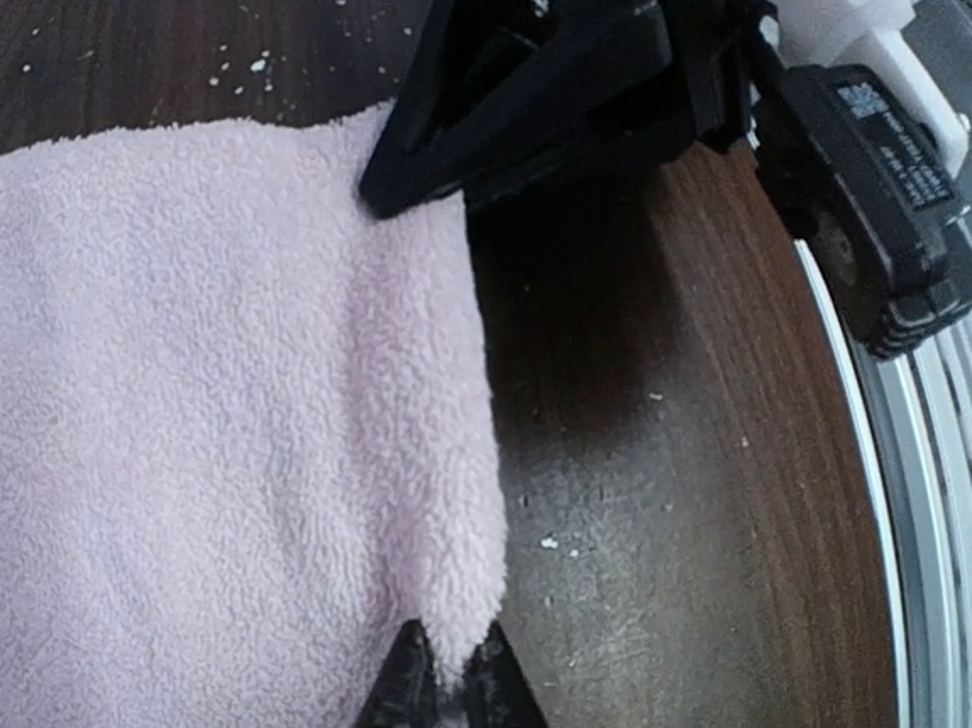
Pretend the robot grabs the small label located at [922, 176] and brings it to the pink towel located at [190, 434]. Does the gripper carry it left or right in the frame?
a) left b) right
a)
The small label located at [922, 176] is fixed in place. Closer to the camera or farther from it: which way does the pink towel located at [190, 434] have to go to reach it?
a) closer b) farther
a)
For moving the small label located at [922, 176] to the pink towel located at [190, 434], state the direction in the image: up or down.
a) up b) down
b)
